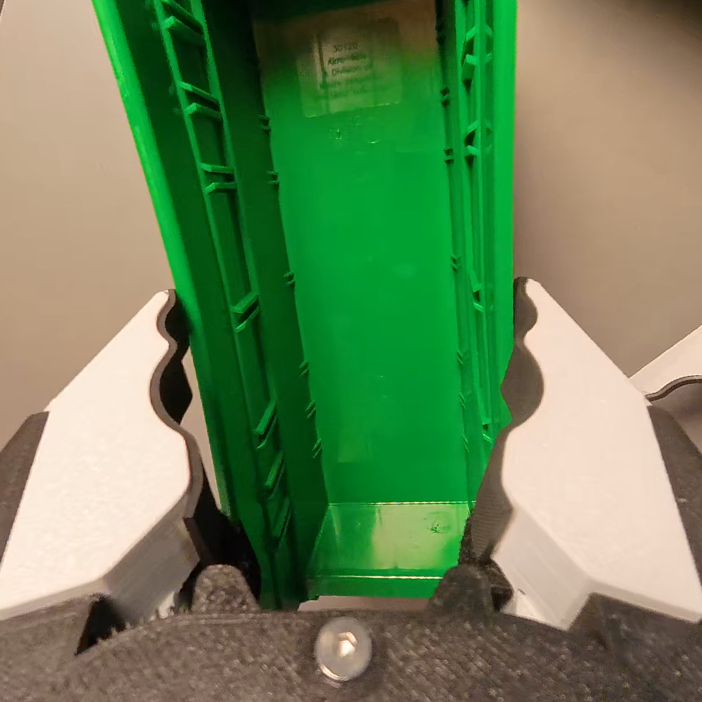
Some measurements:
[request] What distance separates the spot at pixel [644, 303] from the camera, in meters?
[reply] approximately 0.270 m
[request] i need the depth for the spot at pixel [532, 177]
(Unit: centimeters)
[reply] approximately 25.3 cm
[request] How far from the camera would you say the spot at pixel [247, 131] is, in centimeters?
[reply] approximately 17.2 cm
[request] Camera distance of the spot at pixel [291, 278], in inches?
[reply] approximately 8.1 in
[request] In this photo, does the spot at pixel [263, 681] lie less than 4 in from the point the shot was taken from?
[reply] yep
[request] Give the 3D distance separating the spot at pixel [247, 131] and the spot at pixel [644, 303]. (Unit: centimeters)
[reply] approximately 23.3 cm
